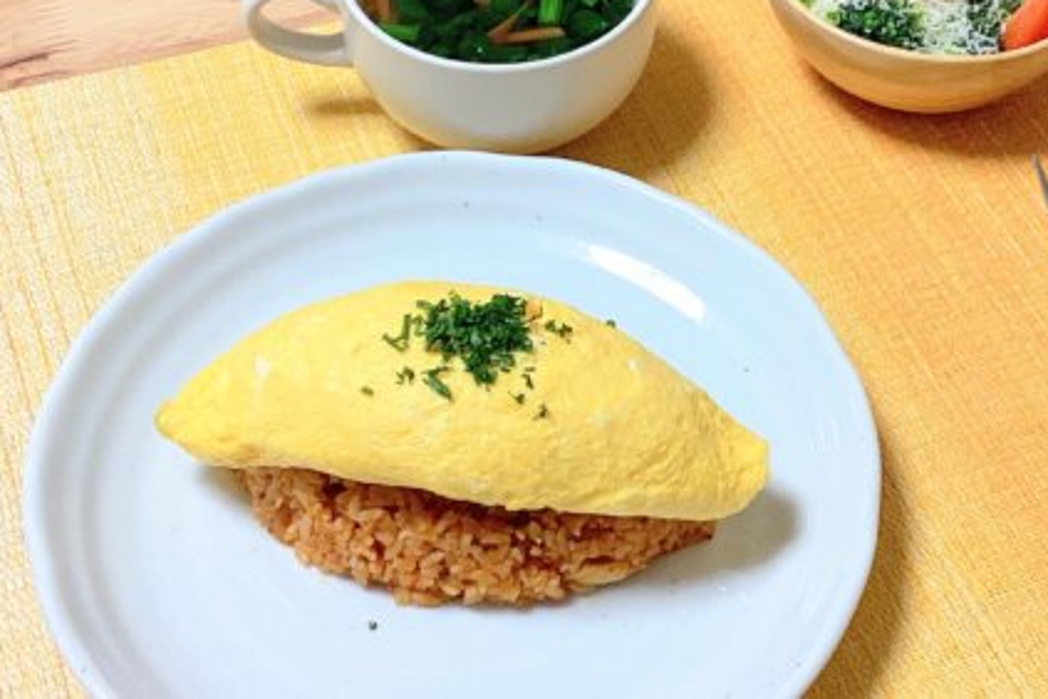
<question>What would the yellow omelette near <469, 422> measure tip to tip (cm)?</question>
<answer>16.0 cm.</answer>
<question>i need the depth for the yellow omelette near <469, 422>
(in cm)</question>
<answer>57.2 cm.</answer>
